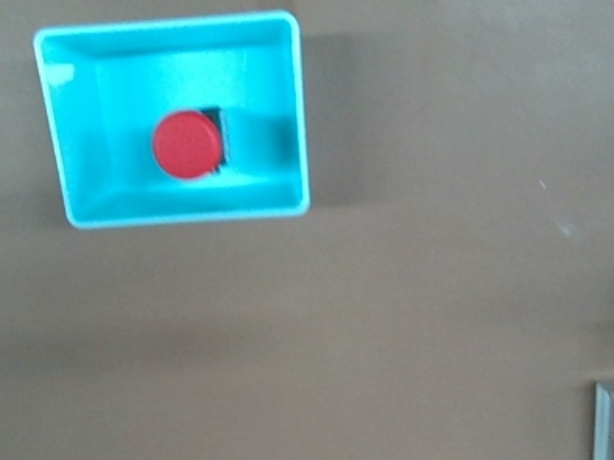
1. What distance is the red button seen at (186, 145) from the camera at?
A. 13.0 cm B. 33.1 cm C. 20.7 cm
B
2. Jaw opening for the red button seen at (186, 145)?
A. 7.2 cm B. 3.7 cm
B
